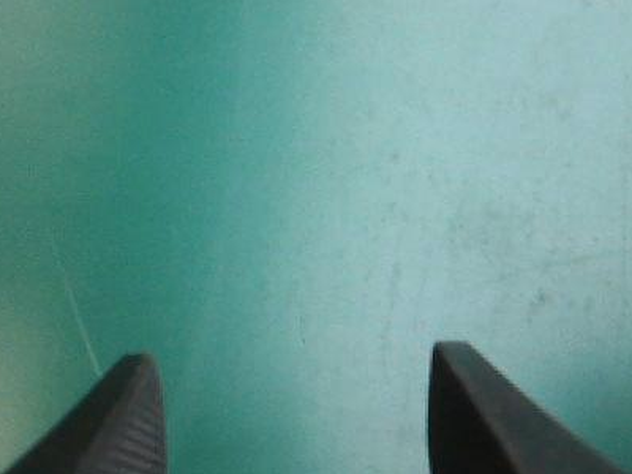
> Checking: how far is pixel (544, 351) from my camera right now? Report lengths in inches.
12.1 inches
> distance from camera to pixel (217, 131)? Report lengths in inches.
12.2 inches
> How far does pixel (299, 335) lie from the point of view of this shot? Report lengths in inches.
11.7 inches
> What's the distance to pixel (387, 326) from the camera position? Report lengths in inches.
11.8 inches
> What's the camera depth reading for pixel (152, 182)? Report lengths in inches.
11.9 inches
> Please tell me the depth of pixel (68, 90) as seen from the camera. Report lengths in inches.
12.0 inches
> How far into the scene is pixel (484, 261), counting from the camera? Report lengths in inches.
12.3 inches
